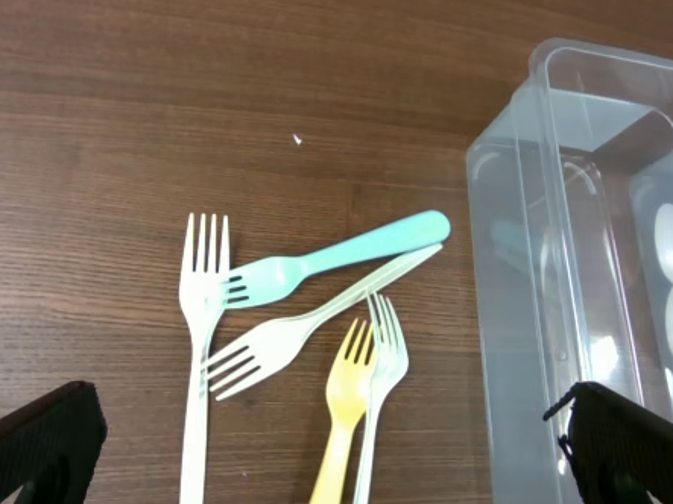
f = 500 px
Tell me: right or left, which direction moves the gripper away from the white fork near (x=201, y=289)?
Right
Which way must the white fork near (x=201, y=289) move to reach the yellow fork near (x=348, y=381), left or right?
Right
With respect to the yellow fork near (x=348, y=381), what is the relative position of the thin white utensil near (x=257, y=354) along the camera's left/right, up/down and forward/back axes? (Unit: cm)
5.0cm to the left / 1.7cm up / 0.6cm back
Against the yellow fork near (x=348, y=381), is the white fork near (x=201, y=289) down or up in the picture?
Up
